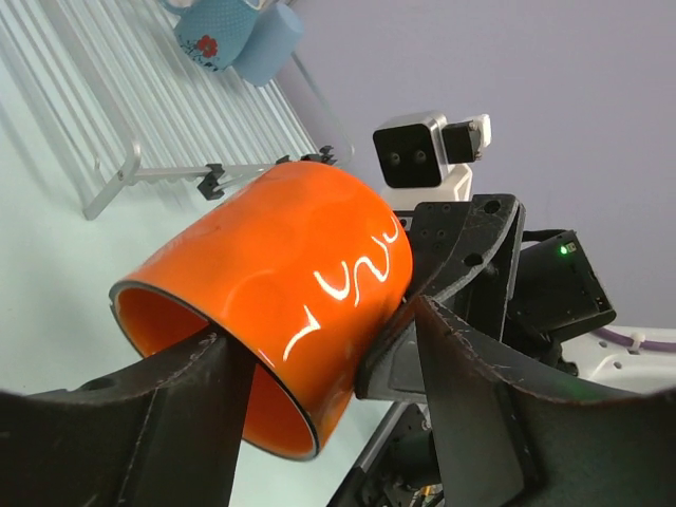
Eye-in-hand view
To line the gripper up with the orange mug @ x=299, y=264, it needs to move 1 centimetre left.
